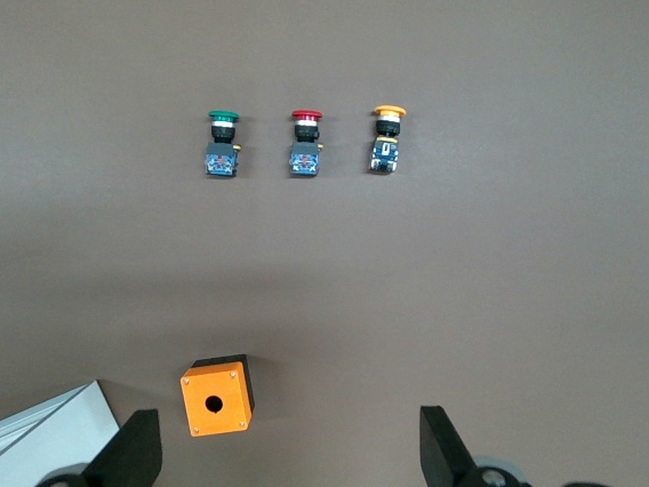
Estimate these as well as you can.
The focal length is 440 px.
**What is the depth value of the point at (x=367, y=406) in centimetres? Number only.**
60.2

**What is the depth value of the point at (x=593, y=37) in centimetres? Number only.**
56.0

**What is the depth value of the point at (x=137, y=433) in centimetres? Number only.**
13.0

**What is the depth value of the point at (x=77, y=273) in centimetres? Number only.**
58.5

